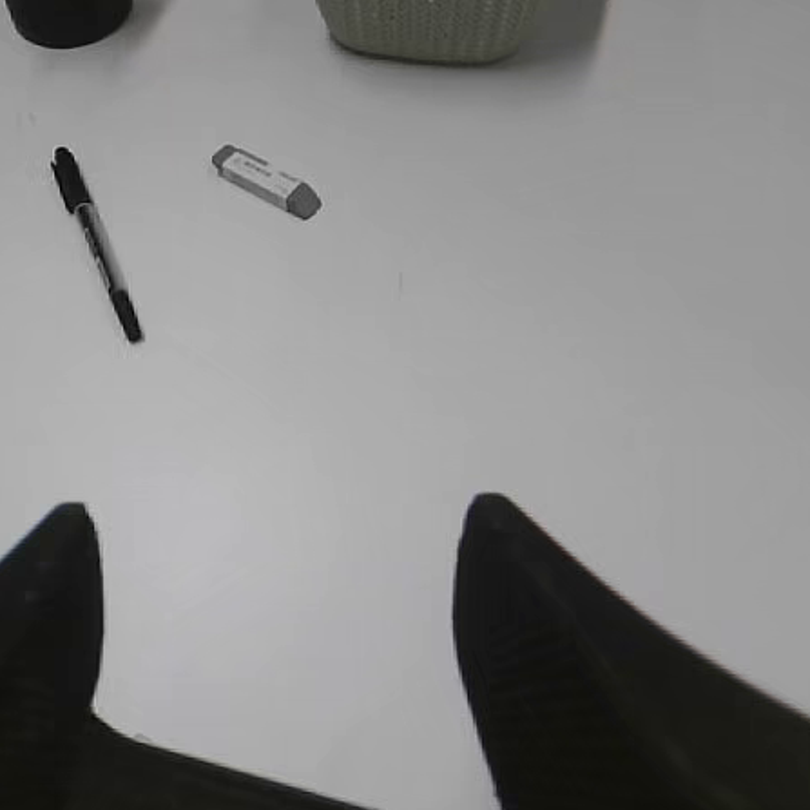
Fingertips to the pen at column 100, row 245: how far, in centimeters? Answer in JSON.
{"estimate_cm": 36.0}
